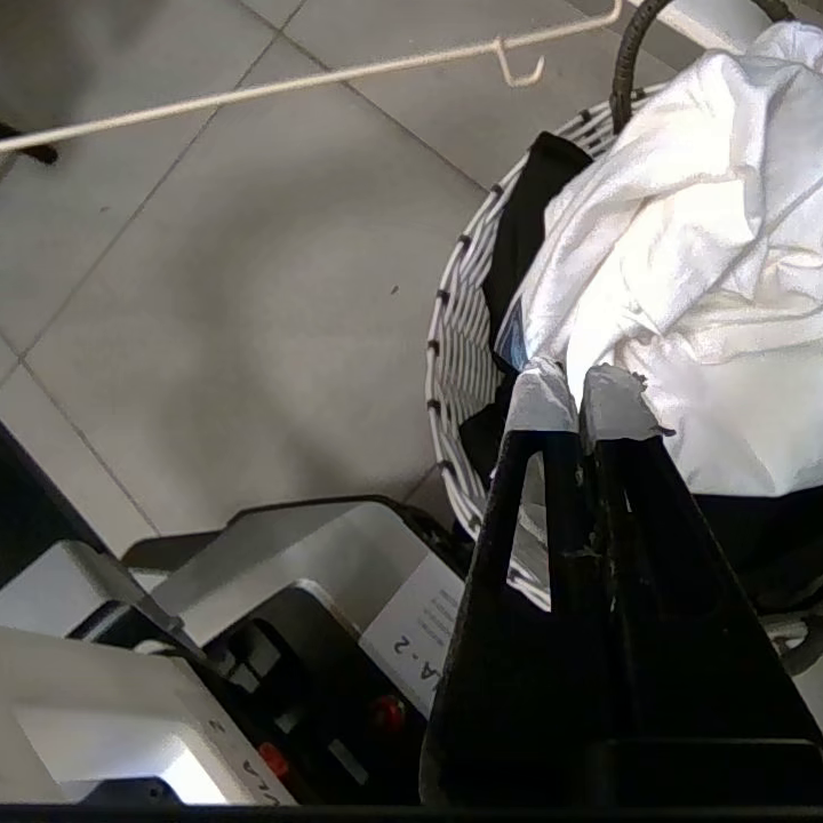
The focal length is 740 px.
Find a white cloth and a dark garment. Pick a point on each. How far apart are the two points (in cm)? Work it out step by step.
White cloth: pixel (725, 278), depth ≈ 32.6 cm
Dark garment: pixel (558, 158), depth ≈ 50.5 cm
Offset across the image ≈ 13.0 cm
Depth offset = 50.5 − 32.6 = 17.9 cm
Straight-line distance = √(offset across the image² + depth offset²) = √(13.0² + 17.9²) = 22.1 cm
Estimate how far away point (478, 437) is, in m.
0.505
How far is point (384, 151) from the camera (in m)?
0.950
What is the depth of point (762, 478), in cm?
39.0
